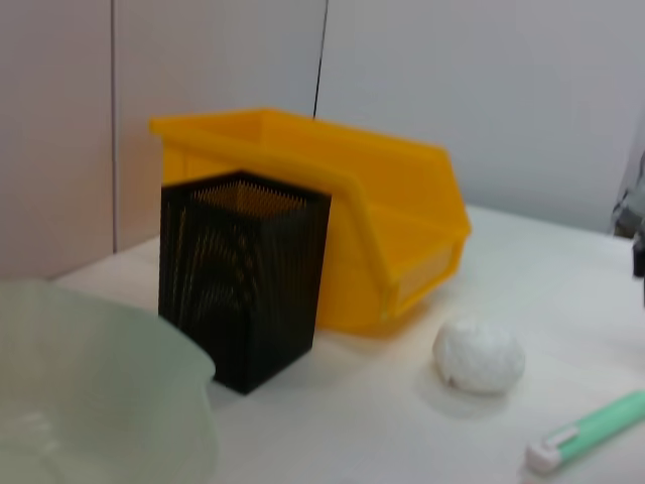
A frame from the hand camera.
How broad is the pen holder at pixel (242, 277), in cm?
Measured across, the pen holder at pixel (242, 277) comes to 9.7 centimetres.
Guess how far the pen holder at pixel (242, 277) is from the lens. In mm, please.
Measured from the camera, the pen holder at pixel (242, 277) is 328 millimetres away.
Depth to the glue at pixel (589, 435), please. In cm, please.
From the viewpoint of this photo, the glue at pixel (589, 435) is 33.4 centimetres away.
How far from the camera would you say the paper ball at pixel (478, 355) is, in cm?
From the viewpoint of this photo, the paper ball at pixel (478, 355) is 36.2 centimetres away.
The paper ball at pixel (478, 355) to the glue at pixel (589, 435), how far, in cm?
Going straight from the paper ball at pixel (478, 355) to the glue at pixel (589, 435) covers 7.0 centimetres.
